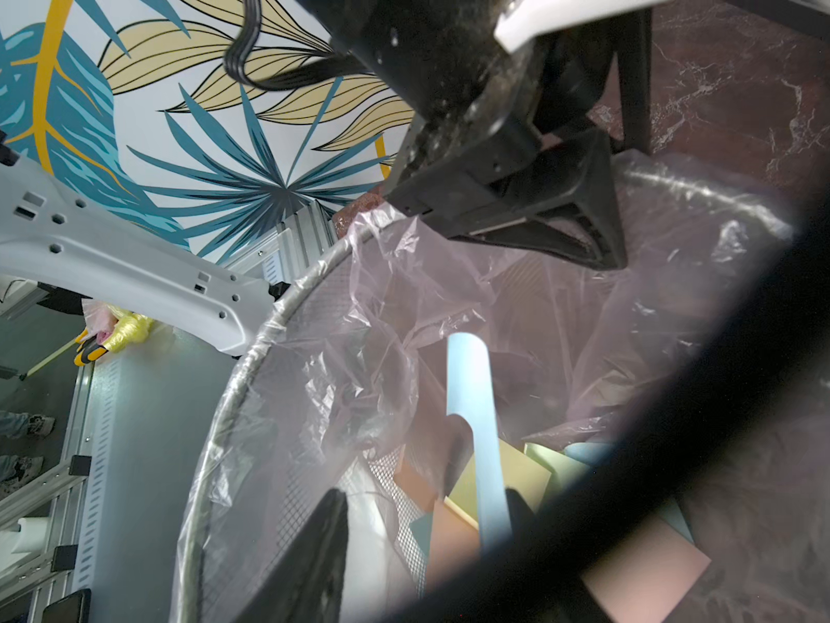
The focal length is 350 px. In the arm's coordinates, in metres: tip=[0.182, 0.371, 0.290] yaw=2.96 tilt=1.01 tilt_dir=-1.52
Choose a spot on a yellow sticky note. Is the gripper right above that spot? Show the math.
Yellow sticky note: pixel (525, 476)
Where the gripper would land: (525, 512)
Error right in the picture ≈ 0.012 m
Error up in the picture ≈ 0.021 m
Picture right, in the arm's axes = (cos(yaw), sin(yaw)) = (cos(2.96), sin(2.96)) = (-0.984, 0.181)
Picture up, in the arm's axes = (-sin(yaw), cos(yaw)) = (-0.181, -0.984)
Move = error right * picture right + error up * picture up = 0.012 * (-0.984, 0.181) + 0.021 * (-0.181, -0.984) = (-0.016, -0.018) m
Goal = tip + move = (0.182, 0.371) + (-0.016, -0.018) = (0.166, 0.353) m
Distance to move = sqrt((-0.016)^2 + (-0.018)^2) = 0.024 m
Lined up (within 0.02 m)? 0.024 >= 0.02, so no
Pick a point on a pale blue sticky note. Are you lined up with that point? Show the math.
Pale blue sticky note: pixel (588, 452)
Where the gripper would land: (525, 512)
Error right in the picture ≈ 0.056 m
Error up in the picture ≈ 0.033 m
Picture right, in the arm's axes = (cos(yaw), sin(yaw)) = (cos(2.96), sin(2.96)) = (-0.984, 0.181)
Picture up, in the arm's axes = (-sin(yaw), cos(yaw)) = (-0.181, -0.984)
Move = error right * picture right + error up * picture up = 0.056 * (-0.984, 0.181) + 0.033 * (-0.181, -0.984) = (-0.061, -0.022) m
Goal = tip + move = (0.182, 0.371) + (-0.061, -0.022) = (0.121, 0.349) m
Distance to move = sqrt((-0.061)^2 + (-0.022)^2) = 0.065 m
Lined up (within 0.02 m)? 0.065 >= 0.02, so no
